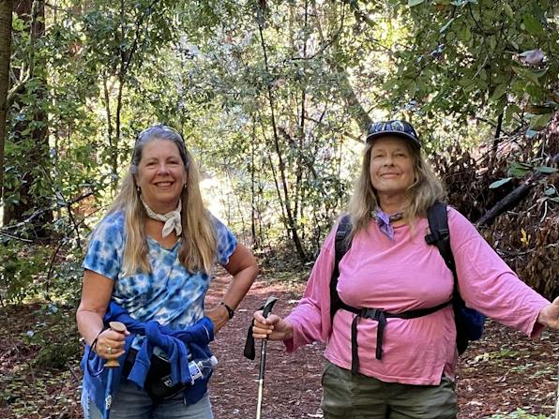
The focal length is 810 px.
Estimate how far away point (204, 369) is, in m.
3.289
